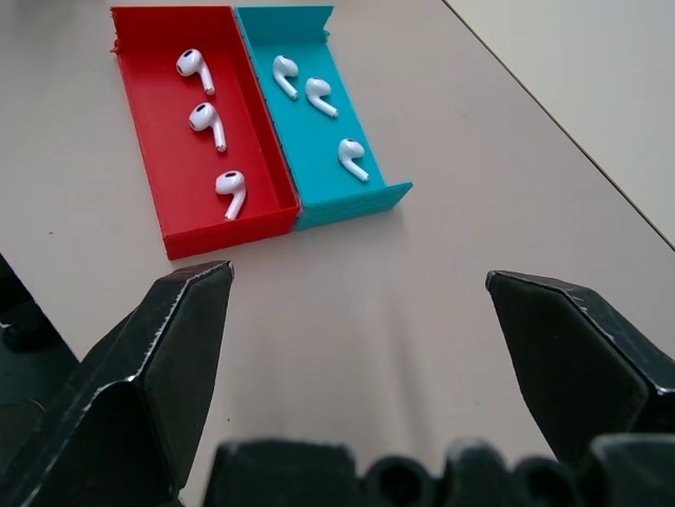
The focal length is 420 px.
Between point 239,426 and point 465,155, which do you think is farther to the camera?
point 465,155

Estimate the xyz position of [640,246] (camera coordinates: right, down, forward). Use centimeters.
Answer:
(25.0, -0.3, 33.8)

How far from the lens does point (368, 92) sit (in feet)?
1.020

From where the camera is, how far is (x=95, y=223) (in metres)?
0.226

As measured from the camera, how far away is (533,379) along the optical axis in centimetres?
8.4

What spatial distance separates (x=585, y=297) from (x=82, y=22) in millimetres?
321

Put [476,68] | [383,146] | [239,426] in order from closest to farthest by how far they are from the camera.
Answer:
1. [239,426]
2. [383,146]
3. [476,68]

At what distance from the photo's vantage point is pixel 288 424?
0.711 ft

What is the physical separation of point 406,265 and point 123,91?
209 millimetres

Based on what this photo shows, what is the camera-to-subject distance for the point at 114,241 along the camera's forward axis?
0.226 meters

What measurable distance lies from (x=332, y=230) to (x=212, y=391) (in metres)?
0.184

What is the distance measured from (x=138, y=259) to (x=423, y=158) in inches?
7.95

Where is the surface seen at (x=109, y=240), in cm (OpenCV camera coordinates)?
(-12.2, -0.6, 22.5)

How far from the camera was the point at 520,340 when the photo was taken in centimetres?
8.9

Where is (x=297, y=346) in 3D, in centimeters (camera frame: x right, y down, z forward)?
(-2.0, 5.3, 23.3)

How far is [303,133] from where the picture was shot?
0.921 feet

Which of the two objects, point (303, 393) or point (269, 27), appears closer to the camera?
point (303, 393)

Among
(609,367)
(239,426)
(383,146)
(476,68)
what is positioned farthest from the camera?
(476,68)

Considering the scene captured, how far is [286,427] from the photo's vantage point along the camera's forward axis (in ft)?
0.709

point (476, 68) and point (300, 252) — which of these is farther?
point (476, 68)

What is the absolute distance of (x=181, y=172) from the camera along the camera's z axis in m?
0.247

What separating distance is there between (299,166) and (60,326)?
0.161m

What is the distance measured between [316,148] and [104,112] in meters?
0.131
